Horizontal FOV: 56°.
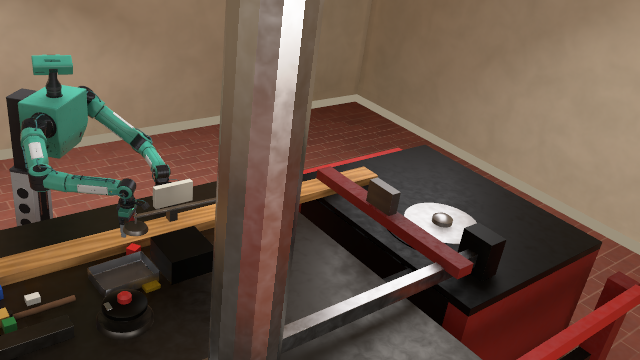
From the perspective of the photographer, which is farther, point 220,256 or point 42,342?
point 42,342

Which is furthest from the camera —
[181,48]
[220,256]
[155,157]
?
[181,48]

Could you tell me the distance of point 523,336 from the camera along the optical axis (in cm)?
345.6

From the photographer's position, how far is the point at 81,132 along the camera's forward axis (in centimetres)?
325.4

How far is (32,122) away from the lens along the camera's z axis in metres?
2.870

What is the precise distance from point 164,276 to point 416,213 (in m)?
1.517

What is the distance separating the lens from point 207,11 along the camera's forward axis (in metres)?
6.064

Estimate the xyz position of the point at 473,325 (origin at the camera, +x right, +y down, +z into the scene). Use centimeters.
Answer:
(75.0, 71.1, 296.1)

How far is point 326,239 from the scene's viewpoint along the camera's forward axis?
323.3 centimetres

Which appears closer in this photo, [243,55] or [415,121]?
[243,55]

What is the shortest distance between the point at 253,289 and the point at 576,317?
320.4 centimetres

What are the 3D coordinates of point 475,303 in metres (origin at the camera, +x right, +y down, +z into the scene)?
(0.745, 0.591, 2.902)

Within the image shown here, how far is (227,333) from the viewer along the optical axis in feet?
6.546

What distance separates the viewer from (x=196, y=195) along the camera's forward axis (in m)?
3.470

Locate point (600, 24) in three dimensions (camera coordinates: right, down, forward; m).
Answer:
(2.424, -1.344, 5.237)

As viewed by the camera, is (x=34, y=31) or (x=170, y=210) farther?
(x=34, y=31)

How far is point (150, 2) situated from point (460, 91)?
3313mm

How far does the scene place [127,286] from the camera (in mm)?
2644

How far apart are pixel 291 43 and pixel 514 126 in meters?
5.017

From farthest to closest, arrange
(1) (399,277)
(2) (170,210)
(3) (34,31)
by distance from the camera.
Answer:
(3) (34,31)
(1) (399,277)
(2) (170,210)

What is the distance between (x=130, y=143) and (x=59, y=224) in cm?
63.6

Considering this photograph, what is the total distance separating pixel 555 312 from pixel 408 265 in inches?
43.70

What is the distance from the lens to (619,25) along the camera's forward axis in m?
5.113
